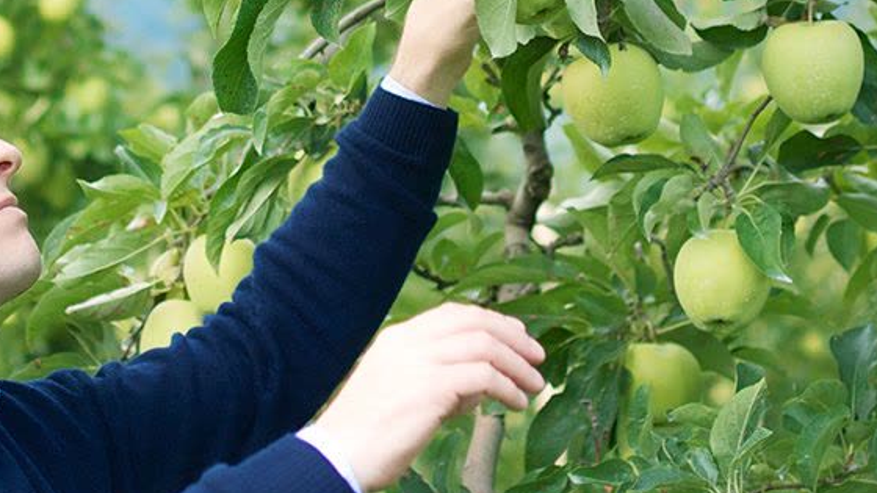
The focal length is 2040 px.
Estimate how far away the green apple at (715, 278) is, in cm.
162.1
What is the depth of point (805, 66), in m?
1.55
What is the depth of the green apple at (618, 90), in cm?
161.3
